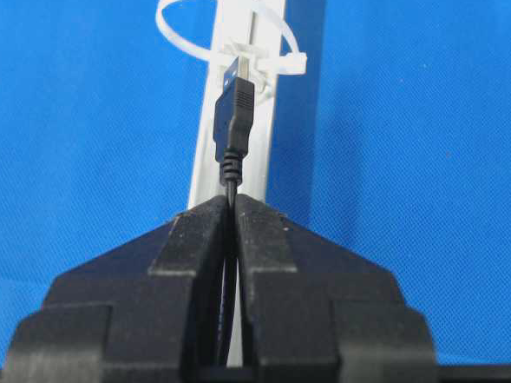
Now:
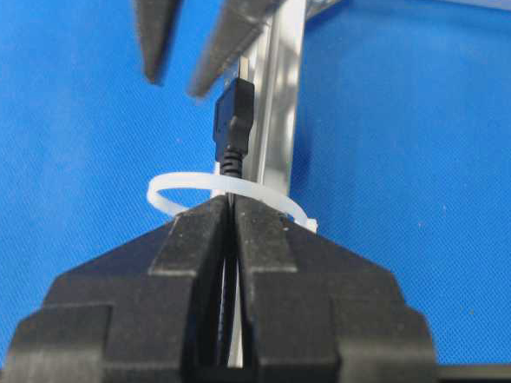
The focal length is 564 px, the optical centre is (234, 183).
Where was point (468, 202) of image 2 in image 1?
[444, 61]
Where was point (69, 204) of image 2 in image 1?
[85, 60]
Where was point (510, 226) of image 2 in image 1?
[481, 81]
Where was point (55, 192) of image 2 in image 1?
[71, 50]
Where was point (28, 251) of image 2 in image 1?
[49, 99]
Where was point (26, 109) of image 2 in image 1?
out of view
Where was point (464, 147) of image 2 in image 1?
[442, 14]
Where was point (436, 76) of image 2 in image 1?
out of view
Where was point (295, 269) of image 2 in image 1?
on the gripper
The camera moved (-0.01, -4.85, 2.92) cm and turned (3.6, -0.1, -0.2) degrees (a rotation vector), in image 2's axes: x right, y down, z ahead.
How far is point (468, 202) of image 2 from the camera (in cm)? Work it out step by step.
In image 1: (444, 61)
Lens distortion: small
With the camera's turn undone = (444, 61) rotated by (-3.6, 0.1, 0.2) degrees = (443, 98)
Parallax in y = 98 - 202 = -104 px
Pixels from centre = 98 - 183 = -85 px
Depth = (focal length * move down - pixels from centre * move ahead) / parallax = (564 * (-4.85) - (-85) * 2.92) / (-104) = (-2735.4 - (-248.2)) / (-104) = -2487.2 / (-104) = 23.9 cm
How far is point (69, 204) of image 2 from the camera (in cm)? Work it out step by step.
In image 1: (85, 60)
Lens distortion: small
With the camera's turn undone = (85, 60) rotated by (-3.6, 0.1, 0.2) degrees = (88, 96)
Parallax in y = 96 - 204 = -108 px
Pixels from centre = 96 - 183 = -87 px
Depth = (focal length * move down - pixels from centre * move ahead) / parallax = (564 * (-4.85) - (-87) * 2.92) / (-108) = (-2735.4 - (-254.04)) / (-108) = -2481.36 / (-108) = 23.0 cm
